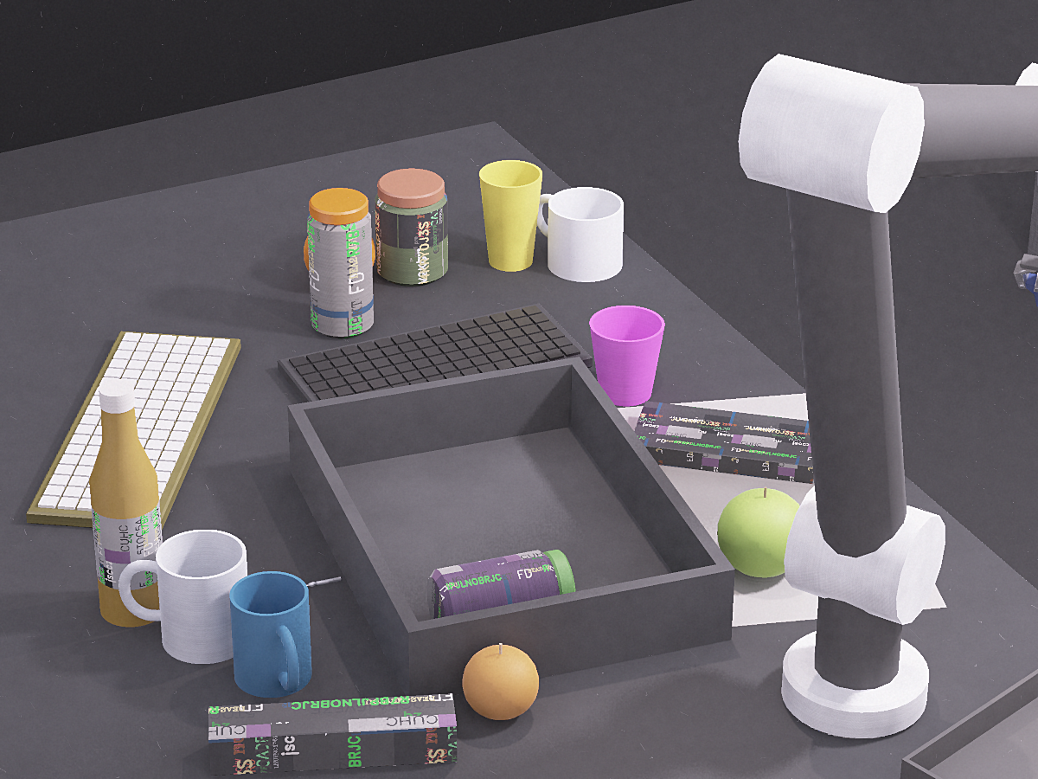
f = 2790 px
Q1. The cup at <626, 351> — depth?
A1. 2.81 metres

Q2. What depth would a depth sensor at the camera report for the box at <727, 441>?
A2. 2.75 metres

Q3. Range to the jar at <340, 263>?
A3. 2.92 metres

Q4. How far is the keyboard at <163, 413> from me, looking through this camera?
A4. 2.80 metres

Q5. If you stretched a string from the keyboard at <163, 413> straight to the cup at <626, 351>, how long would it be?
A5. 0.47 metres

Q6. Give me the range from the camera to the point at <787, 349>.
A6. 4.26 metres

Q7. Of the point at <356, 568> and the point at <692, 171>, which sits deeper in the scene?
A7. The point at <692, 171>

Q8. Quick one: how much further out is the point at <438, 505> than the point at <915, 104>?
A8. 0.66 metres

